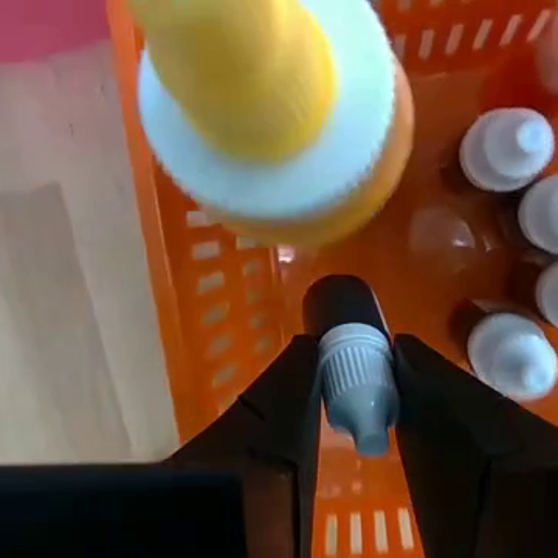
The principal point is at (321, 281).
Q1. What is the position of the tiny white-capped bottle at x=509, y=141 in mm, measured from the camera along the axes x right, y up, z backward?
A1. (38, 27, -100)

